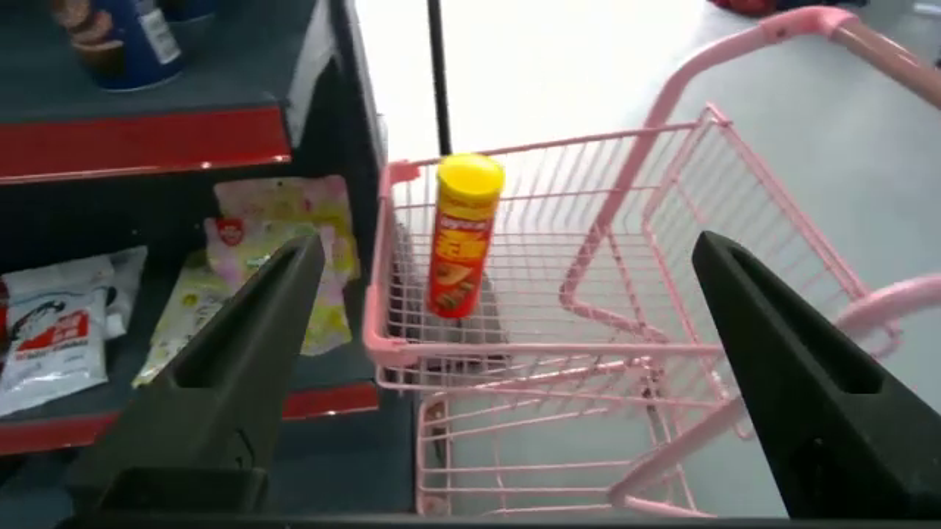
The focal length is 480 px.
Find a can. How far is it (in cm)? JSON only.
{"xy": [472, 175], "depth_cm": 48.5}
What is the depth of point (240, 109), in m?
0.357
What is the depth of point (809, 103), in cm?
232.8
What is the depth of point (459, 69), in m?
2.515
